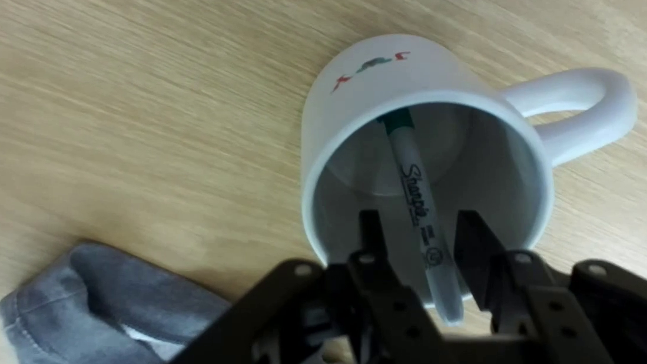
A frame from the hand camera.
I need the depth offset of the point at <486, 27> relative to the point at <358, 125>, please. Measure in inches. Roughly is fine. 3 inches
distance camera the pen @ <411, 172>
Measure in inches. Roughly is fine. 7 inches
Pick the nearer of the point at <229, 89> and the cup @ <335, 105>. the cup @ <335, 105>
I need to know which is nearer the camera, the point at <339, 257> or the point at <435, 173>. the point at <339, 257>
Can you tell how far the point at <471, 37> is from the camera, in inches? Roughly is fine. 9 inches
How much distance separates the camera from the point at <427, 205>, in inches? Roughly is fine. 7 inches
How much distance lies between the cup @ <335, 105> and the pen @ <411, 172>, point to point, in inches? Roughly is fine. 2 inches
